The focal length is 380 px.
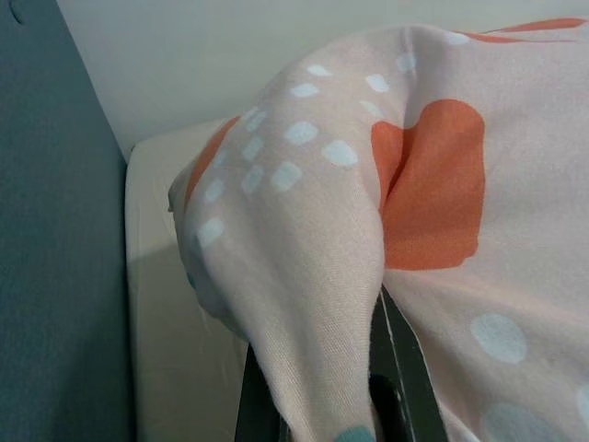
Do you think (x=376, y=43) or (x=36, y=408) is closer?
(x=376, y=43)

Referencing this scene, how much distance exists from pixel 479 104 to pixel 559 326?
0.065 metres

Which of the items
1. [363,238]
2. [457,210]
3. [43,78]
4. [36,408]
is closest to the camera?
[363,238]

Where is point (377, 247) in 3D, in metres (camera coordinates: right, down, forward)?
(0.015, 0.005, 0.070)

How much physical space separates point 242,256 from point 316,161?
26mm

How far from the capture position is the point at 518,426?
0.227 ft

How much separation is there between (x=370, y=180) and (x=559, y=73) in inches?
3.16

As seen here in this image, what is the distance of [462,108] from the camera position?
10.9cm

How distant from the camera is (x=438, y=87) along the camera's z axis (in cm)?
11.4

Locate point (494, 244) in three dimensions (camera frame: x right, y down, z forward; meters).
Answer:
(0.049, 0.007, 0.093)

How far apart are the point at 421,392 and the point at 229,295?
3.8cm

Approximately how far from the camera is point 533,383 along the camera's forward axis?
7.1cm

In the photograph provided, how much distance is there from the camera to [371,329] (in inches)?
2.72

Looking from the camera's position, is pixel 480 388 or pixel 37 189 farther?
pixel 37 189

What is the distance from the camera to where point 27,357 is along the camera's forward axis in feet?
0.757

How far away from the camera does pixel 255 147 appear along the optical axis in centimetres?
9.5

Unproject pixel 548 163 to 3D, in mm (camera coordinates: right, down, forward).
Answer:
(68, -15, 100)

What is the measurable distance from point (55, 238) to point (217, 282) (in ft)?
0.994

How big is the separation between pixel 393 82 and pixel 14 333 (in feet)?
0.825

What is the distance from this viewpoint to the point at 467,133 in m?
0.106

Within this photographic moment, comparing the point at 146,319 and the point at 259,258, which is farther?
the point at 146,319

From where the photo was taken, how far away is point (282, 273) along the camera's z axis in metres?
0.068

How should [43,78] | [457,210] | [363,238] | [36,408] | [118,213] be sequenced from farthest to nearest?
1. [118,213]
2. [43,78]
3. [36,408]
4. [457,210]
5. [363,238]
